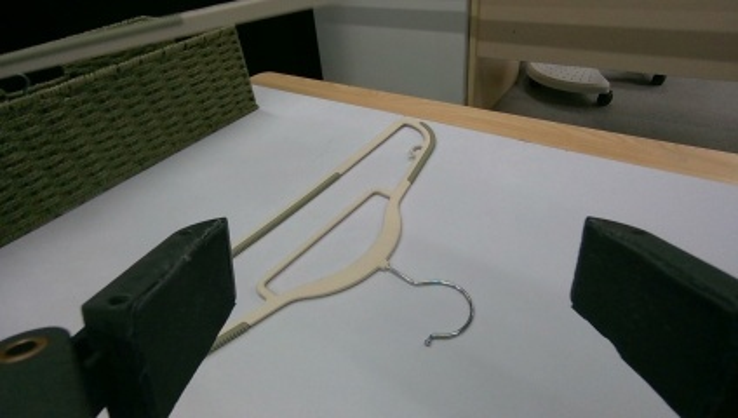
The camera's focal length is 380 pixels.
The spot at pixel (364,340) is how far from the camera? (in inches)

approximately 9.9 in

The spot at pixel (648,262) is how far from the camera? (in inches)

approximately 2.6 in

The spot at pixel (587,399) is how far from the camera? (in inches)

approximately 8.1 in

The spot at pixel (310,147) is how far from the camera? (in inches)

approximately 18.2 in

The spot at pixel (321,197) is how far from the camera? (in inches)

approximately 15.0 in

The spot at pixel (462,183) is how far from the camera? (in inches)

approximately 14.6 in

